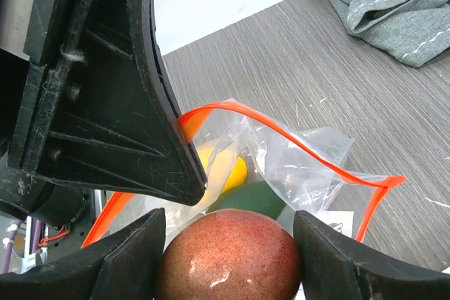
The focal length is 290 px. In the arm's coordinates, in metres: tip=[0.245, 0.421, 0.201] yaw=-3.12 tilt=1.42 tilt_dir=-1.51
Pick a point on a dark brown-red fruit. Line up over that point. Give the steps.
Dark brown-red fruit: at (227, 278)
Going straight down, the gripper lands at: (271, 286)
Gap right in the image ≈ 0.007 m, after correcting for the viewing angle (in raw pixels, the point is left of the landing spot)
Gap up in the image ≈ -0.037 m, after correcting for the viewing angle (in raw pixels, the point is above the landing spot)
Image right, in the arm's axes = (cos(yaw), sin(yaw)) = (cos(-3.12), sin(-3.12)) = (-1.000, -0.022)
Image up, in the arm's axes = (-sin(yaw), cos(yaw)) = (0.022, -1.000)
Move = gap right × image right + gap up × image up = 0.007 × (-1.000, -0.022) + (-0.037) × (0.022, -1.000) = (-0.008, 0.037) m
Target = tip + move = (0.245, 0.421) + (-0.008, 0.037) = (0.237, 0.458) m
Distance to move = √((-0.008)² + 0.037²) = 0.038 m
Lined up before the move (within 0.02 m)? 0.038 ≥ 0.02, so no
